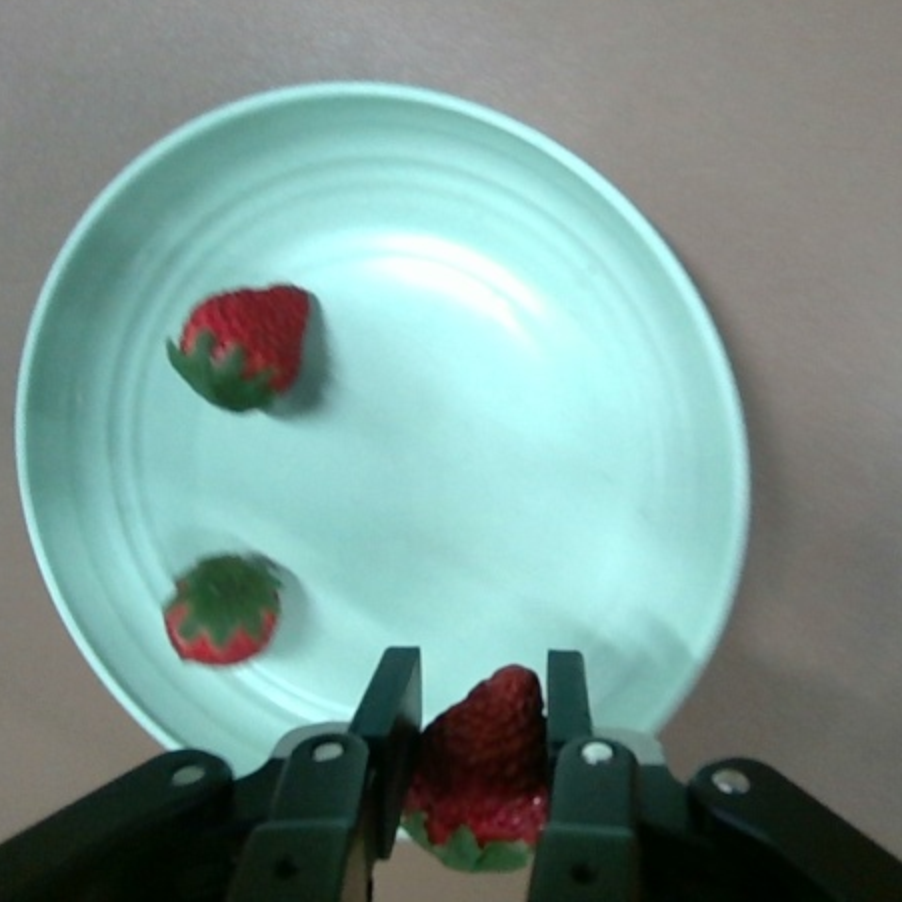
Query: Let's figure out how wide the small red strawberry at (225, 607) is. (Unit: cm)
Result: 3.0
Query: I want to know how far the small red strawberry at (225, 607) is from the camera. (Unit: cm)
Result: 21.3
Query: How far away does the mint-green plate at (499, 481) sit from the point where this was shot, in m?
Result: 0.215
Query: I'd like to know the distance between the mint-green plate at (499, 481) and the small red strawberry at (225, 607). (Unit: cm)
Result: 8.3
